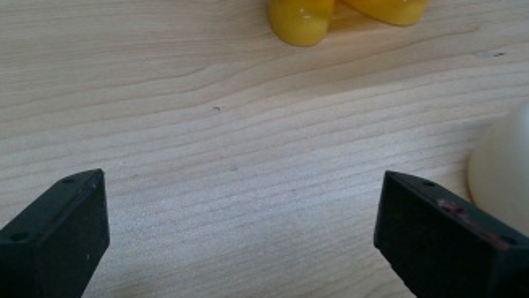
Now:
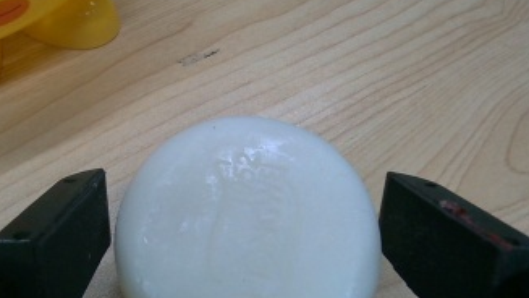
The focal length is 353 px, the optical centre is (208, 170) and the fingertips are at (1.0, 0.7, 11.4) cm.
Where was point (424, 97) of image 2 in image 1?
out of view
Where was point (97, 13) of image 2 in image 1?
[417, 1]
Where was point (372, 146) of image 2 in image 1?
out of view
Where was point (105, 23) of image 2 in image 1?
[419, 9]
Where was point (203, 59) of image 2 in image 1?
[492, 56]
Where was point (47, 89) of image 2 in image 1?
[367, 45]
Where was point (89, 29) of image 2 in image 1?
[408, 10]
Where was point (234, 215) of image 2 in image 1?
out of view
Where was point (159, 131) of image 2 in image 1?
[462, 97]
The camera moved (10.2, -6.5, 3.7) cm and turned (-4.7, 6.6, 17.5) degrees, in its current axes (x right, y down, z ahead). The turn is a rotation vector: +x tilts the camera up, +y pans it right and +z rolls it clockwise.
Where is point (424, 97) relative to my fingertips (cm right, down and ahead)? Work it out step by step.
In image 1: out of view, so can't triangulate
Estimated depth ~ 14.3 cm
Right of the camera = (x - centre x) * depth / focal length = (424 - 208) * 14.3 / 353 = 8.8 cm
Down from the camera = (y - centre y) * depth / focal length = (97 - 170) * 14.3 / 353 = -3.0 cm
From the fingertips = (right, down, depth) - fingertips = (8.8, -3.0, 14.3) - (1.0, 0.7, 11.4) = (7.8, -3.7, 2.9) cm
Would closing now pinch that exact spot? no
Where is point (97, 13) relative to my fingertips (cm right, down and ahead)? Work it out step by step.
In image 1: (417, 1)
Lens distortion: small
Corrected for the turn = (417, 1) rotated by (4.7, -6.6, -17.5) degrees = (312, -76)
Disparity in x = 312 - 97 = 215 px
Pixels from centre = 312 - 208 = 104 px
Depth = (focal length * move right - pixels from centre * move ahead) / disparity = (353 * 10.2 - 104 * 3.7) / 215 = (3600.6 - 384.8) / 215 = 3215.8 / 215 = 15.0 cm
Right of the camera = (x - centre x) * depth / focal length = (97 - 208) * 15.0 / 353 = -4.7 cm
Down from the camera = (y - centre y) * depth / focal length = (13 - 170) * 15.0 / 353 = -6.7 cm
From the fingertips = (right, down, depth) - fingertips = (-4.7, -6.7, 15.0) - (1.0, 0.7, 11.4) = (-5.7, -7.4, 3.6) cm
Would closing now pinch that exact spot? no
